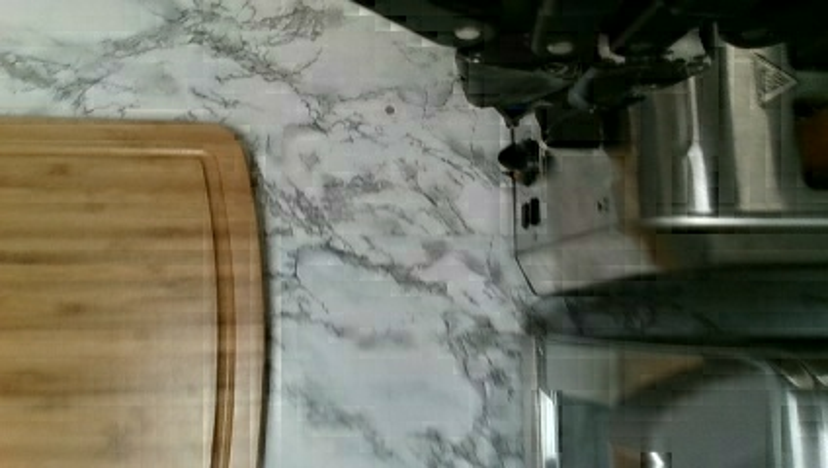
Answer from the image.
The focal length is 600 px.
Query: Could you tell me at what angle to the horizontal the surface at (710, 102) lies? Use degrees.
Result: 13
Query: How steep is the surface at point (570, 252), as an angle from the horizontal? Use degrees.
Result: 87
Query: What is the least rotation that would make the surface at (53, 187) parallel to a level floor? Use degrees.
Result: 0
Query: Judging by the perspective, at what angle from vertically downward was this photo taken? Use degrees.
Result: 12
